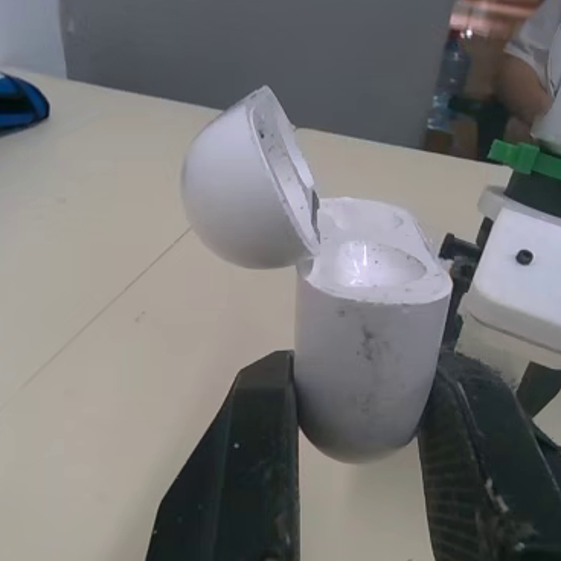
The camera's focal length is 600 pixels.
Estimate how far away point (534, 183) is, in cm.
22.0
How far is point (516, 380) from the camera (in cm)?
21.8
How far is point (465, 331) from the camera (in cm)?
20.5
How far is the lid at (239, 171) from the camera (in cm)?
7.5
